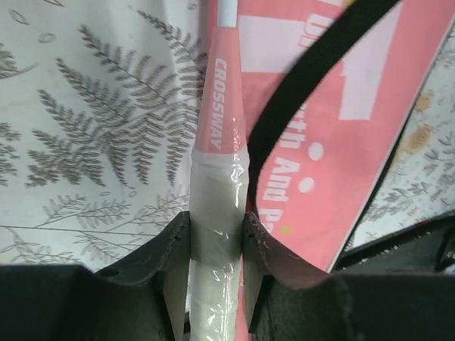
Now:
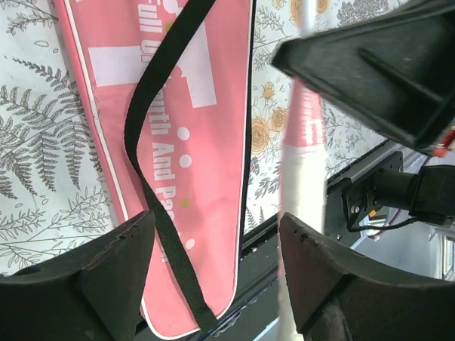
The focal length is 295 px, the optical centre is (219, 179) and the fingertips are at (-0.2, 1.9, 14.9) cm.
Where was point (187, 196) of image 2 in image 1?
[292, 223]
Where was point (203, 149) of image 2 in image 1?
[331, 175]
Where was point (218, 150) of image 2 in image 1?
[347, 179]
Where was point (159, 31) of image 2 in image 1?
[337, 4]
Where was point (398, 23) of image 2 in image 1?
out of view
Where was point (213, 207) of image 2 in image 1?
[315, 238]
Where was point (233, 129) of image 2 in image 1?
[375, 155]
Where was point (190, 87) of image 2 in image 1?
[346, 92]
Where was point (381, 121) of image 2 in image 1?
out of view
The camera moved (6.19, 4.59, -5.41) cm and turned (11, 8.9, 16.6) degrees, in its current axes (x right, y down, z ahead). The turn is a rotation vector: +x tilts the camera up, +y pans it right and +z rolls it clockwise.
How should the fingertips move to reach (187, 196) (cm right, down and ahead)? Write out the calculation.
In image 1: (292, 223)
Lens distortion: small
Without the rotation = (292, 223) rotated by (-11, -8.9, -16.6) degrees = (265, 264)
Shift in x = 265 - 187 = 78 px
Pixels from centre = 265 - 219 = 46 px
Depth = (focal length · move right - pixels from centre · move ahead) / shift = (295 · 6.19 - 46 · (-5.41)) / 78 = (1826.05 - (-248.86)) / 78 = 2074.91 / 78 = 26.6 cm
Right of the camera = (x - centre x) · depth / focal length = (187 - 219) · 26.6 / 295 = -2.9 cm
Down from the camera = (y - centre y) · depth / focal length = (196 - 179) · 26.6 / 295 = 1.5 cm
From the fingertips = (right, down, depth) - fingertips = (-2.9, 1.5, 26.6) - (-0.2, 1.9, 14.9) = (-2.7, -0.4, 11.7) cm
Between the fingers? no
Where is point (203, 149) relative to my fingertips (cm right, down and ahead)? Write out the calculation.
In image 1: (331, 175)
Lens distortion: small
Without the rotation = (331, 175) rotated by (-11, -8.9, -16.6) degrees = (285, 206)
Shift in x = 285 - 203 = 82 px
Pixels from centre = 285 - 219 = 66 px
Depth = (focal length · move right - pixels from centre · move ahead) / shift = (295 · 6.19 - 66 · (-5.41)) / 82 = (1826.05 - (-357.06)) / 82 = 2183.11 / 82 = 26.6 cm
Right of the camera = (x - centre x) · depth / focal length = (203 - 219) · 26.6 / 295 = -1.4 cm
Down from the camera = (y - centre y) · depth / focal length = (149 - 179) · 26.6 / 295 = -2.7 cm
From the fingertips = (right, down, depth) - fingertips = (-1.4, -2.7, 26.6) - (-0.2, 1.9, 14.9) = (-1.2, -4.6, 11.7) cm
Between the fingers? no
